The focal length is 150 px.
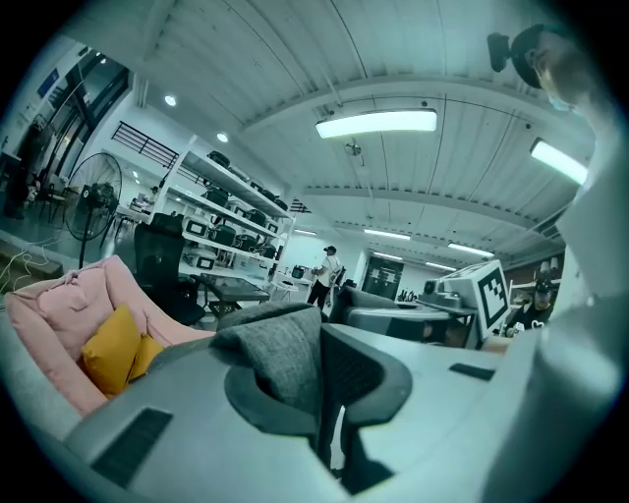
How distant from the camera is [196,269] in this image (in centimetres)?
152.0

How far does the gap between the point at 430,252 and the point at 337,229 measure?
141.31 inches

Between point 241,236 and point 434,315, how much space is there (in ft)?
7.728

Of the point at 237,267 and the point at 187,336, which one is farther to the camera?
the point at 237,267

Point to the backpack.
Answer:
(279,349)

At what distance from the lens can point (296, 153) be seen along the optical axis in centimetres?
235.9

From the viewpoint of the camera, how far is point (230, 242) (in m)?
1.892

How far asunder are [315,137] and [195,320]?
2.636 meters

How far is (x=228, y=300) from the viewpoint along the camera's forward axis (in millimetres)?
1209

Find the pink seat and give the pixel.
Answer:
(60, 310)

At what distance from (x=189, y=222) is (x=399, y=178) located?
312.0cm

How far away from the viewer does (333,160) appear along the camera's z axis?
2298 millimetres

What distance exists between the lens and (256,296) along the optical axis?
1492mm

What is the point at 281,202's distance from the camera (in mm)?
2656

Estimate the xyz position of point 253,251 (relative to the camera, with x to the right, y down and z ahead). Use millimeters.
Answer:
(-973, 9, 2265)

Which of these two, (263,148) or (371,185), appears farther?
(371,185)

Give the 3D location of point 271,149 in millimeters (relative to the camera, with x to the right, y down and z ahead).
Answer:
(-787, -1883, 2386)

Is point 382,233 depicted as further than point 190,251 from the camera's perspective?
Yes

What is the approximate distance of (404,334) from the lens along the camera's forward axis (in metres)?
0.125
